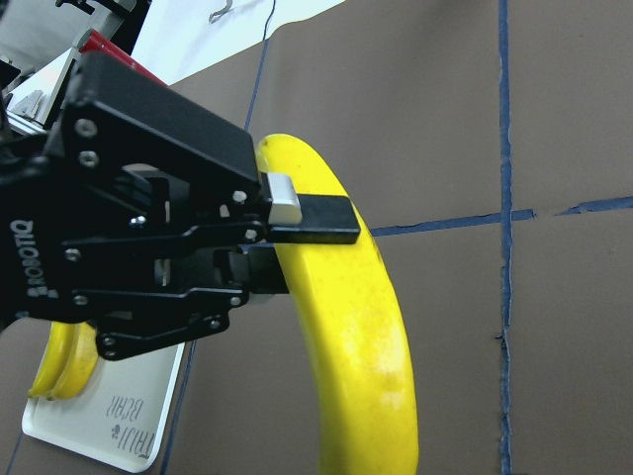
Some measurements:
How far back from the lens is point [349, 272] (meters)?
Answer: I'd estimate 0.186 m.
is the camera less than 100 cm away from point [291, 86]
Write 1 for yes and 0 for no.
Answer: 1
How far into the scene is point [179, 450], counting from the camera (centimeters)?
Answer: 55.1 cm or so.
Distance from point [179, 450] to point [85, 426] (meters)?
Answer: 0.224 m
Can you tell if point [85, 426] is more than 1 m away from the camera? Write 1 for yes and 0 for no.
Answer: 0
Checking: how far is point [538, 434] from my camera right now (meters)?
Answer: 0.342 m.
